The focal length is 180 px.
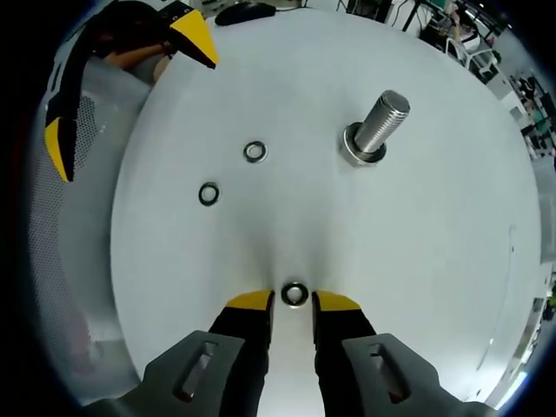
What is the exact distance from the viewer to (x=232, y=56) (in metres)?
0.160

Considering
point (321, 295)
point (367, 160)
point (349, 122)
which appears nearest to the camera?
point (321, 295)

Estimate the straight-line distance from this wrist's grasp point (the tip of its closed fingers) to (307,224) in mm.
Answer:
54

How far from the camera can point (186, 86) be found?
0.154 metres

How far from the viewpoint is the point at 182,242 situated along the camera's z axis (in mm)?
128

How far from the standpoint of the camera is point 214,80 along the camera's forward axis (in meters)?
0.153

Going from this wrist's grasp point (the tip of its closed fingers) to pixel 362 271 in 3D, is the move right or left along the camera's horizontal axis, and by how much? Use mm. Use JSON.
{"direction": "right", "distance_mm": 54}

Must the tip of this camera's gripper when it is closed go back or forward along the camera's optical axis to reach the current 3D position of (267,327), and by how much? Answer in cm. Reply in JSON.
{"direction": "back", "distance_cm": 5.2}

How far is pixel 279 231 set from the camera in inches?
5.02

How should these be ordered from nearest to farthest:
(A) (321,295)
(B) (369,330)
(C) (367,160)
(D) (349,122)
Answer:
(B) (369,330), (A) (321,295), (C) (367,160), (D) (349,122)

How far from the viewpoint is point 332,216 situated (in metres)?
0.128

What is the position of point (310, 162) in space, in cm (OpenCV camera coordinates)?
(2.0, -3.7, 13.5)

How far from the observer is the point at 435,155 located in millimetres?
136

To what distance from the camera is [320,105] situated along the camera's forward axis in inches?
5.66

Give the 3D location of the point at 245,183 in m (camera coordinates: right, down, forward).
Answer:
(-0.028, -0.021, 0.133)

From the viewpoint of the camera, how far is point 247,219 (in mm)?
129

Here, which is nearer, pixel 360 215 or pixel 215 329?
pixel 215 329

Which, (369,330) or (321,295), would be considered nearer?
(369,330)

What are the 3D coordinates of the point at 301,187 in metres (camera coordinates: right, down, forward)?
(0.013, -0.018, 0.132)

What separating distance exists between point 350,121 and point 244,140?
0.305 ft

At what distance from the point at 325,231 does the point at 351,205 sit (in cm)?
2.8

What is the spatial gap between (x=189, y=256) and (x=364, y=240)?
132mm

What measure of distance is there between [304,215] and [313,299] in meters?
0.058

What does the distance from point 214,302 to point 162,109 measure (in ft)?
0.666

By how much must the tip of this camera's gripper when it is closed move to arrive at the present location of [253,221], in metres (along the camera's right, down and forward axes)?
(-0.026, -0.055, 0.004)

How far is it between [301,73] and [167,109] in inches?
5.87
